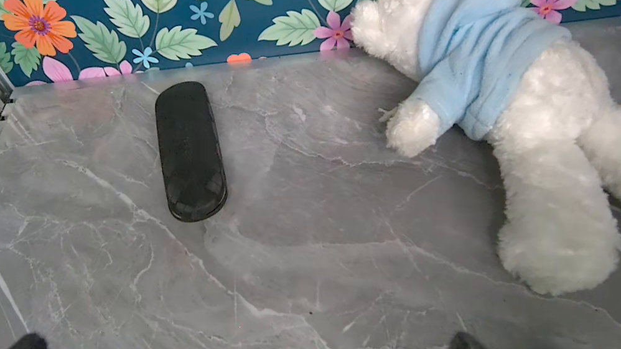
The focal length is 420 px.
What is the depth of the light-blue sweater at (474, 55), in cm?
35.5
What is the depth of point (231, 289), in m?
0.354
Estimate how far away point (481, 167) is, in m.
0.392
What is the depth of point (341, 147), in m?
0.431
